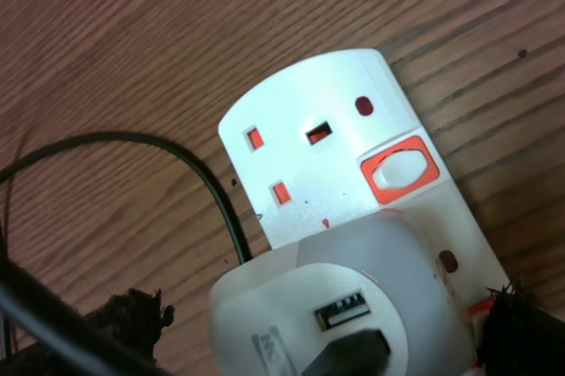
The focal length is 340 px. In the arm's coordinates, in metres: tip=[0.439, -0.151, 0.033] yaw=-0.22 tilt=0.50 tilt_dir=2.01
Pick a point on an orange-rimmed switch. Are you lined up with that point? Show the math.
Orange-rimmed switch: pixel (401, 169)
Going straight down, the gripper lands at: (324, 311)
Gap right in the image ~ 0.019 m
Gap up in the image ~ 0.040 m
Image right, in the arm's axes = (cos(yaw), sin(yaw)) = (cos(-0.22), sin(-0.22)) = (0.976, -0.218)
Image up, in the arm's axes = (-sin(yaw), cos(yaw)) = (0.218, 0.976)
Move = gap right * image right + gap up * image up = 0.019 * (0.976, -0.218) + 0.040 * (0.218, 0.976) = (0.027, 0.035) m
Target = tip + move = (0.439, -0.151) + (0.027, 0.035) = (0.466, -0.116) m
Distance to move = sqrt(0.027**2 + 0.035**2) = 0.044 m
Lined up (within 0.02 m)? 0.044 >= 0.02, so no
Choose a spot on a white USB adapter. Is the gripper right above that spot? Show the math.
White USB adapter: pixel (309, 287)
Going straight down, the gripper lands at: (324, 311)
Gap right in the image ~ 0.002 m
Gap up in the image ~ 0.012 m
Image right, in the arm's axes = (cos(yaw), sin(yaw)) = (cos(-0.22), sin(-0.22)) = (0.976, -0.218)
Image up, in the arm's axes = (-sin(yaw), cos(yaw)) = (0.218, 0.976)
Move = gap right * image right + gap up * image up = 0.002 * (0.976, -0.218) + 0.012 * (0.218, 0.976) = (0.005, 0.011) m
Target = tip + move = (0.439, -0.151) + (0.005, 0.011) = (0.444, -0.140) m
Distance to move = sqrt(0.005**2 + 0.011**2) = 0.012 m
Lined up (within 0.02 m)? 0.012 < 0.02, so yes
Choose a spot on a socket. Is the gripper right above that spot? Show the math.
Socket: pixel (309, 116)
Going straight down, the gripper lands at: (324, 311)
Gap right in the image ~ -0.012 m
Gap up in the image ~ 0.059 m
Image right, in the arm's axes = (cos(yaw), sin(yaw)) = (cos(-0.22), sin(-0.22)) = (0.976, -0.218)
Image up, in the arm's axes = (-sin(yaw), cos(yaw)) = (0.218, 0.976)
Move = gap right * image right + gap up * image up = -0.012 * (0.976, -0.218) + 0.059 * (0.218, 0.976) = (0.001, 0.060) m
Target = tip + move = (0.439, -0.151) + (0.001, 0.060) = (0.440, -0.091) m
Distance to move = sqrt(0.001**2 + 0.060**2) = 0.060 m
Lined up (within 0.02 m)? 0.060 >= 0.02, so no
